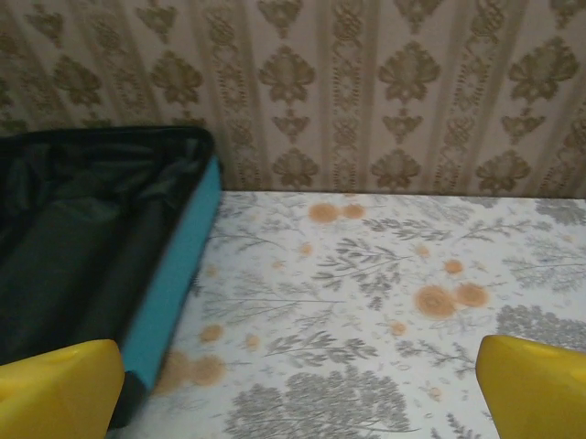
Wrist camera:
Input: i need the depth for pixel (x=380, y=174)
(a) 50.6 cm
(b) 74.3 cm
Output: (a) 50.6 cm
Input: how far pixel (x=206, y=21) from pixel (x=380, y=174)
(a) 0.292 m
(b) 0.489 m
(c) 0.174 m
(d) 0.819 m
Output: (a) 0.292 m
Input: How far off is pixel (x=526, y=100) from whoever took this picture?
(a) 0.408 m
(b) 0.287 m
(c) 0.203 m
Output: (a) 0.408 m
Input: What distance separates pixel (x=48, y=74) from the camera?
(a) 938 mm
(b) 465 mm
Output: (b) 465 mm
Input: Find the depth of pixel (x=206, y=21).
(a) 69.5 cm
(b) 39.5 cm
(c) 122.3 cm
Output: (b) 39.5 cm
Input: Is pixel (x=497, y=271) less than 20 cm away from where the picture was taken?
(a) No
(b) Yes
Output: (a) No
